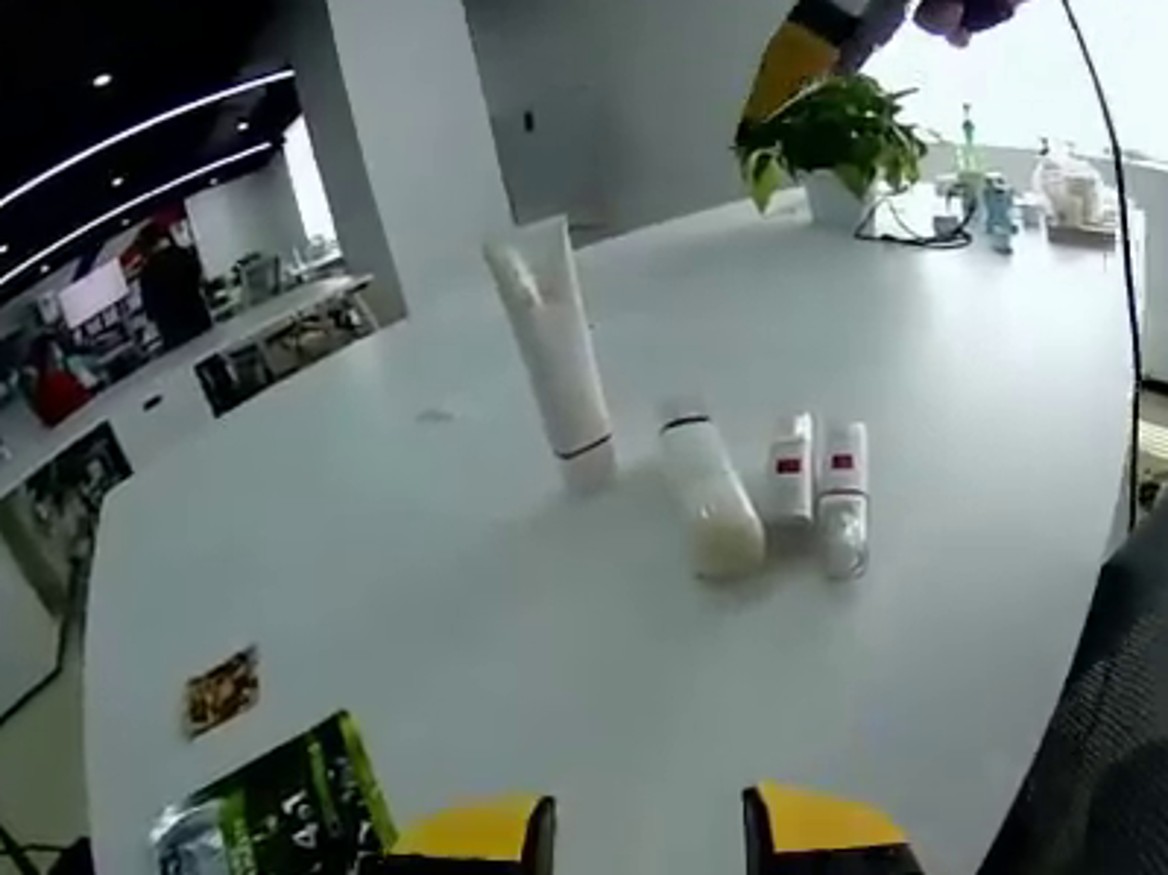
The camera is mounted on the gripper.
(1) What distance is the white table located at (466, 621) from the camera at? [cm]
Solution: 34
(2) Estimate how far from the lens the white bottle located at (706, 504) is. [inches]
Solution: 13
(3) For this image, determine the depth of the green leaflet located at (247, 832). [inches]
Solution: 9
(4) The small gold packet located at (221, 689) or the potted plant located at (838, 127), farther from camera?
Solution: potted plant
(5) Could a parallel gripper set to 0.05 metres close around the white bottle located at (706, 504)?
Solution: Yes
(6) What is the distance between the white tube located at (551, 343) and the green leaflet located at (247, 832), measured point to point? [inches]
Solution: 13
